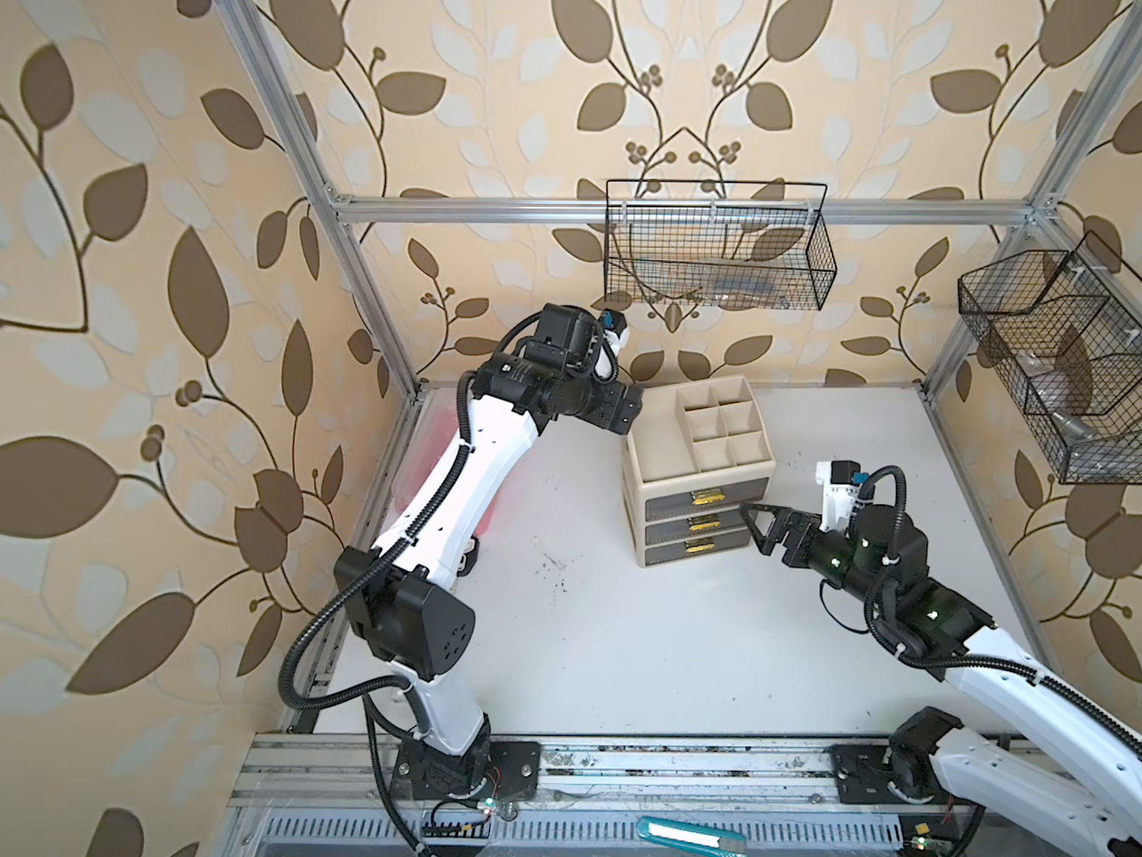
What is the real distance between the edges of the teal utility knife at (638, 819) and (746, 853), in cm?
13.9
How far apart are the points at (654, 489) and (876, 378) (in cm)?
74.0
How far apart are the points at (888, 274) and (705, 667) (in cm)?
80.0
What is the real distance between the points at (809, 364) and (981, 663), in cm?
81.6
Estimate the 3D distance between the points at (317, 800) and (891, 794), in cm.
76.4
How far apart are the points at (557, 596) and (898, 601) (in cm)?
54.3
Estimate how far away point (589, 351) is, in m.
0.63
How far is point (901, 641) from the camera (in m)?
0.56
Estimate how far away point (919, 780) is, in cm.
65.1
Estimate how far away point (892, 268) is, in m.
1.04
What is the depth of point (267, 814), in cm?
72.0
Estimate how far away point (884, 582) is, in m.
0.57
